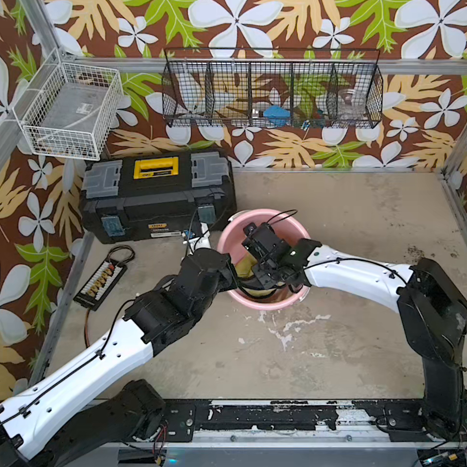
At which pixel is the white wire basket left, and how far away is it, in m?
(70, 110), 0.878 m
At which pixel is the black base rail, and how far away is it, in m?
(406, 419), 0.760 m
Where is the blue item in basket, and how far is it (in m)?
(276, 115), 0.962 m
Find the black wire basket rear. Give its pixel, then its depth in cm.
(220, 86), 99.2 cm
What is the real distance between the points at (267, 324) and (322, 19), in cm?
76.8
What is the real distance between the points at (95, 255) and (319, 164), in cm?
78.3
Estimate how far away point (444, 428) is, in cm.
65.1
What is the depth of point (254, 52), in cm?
93.9
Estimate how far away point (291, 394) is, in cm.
79.9
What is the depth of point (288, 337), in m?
0.875
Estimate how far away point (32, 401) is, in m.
0.426
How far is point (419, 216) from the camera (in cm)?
112.5
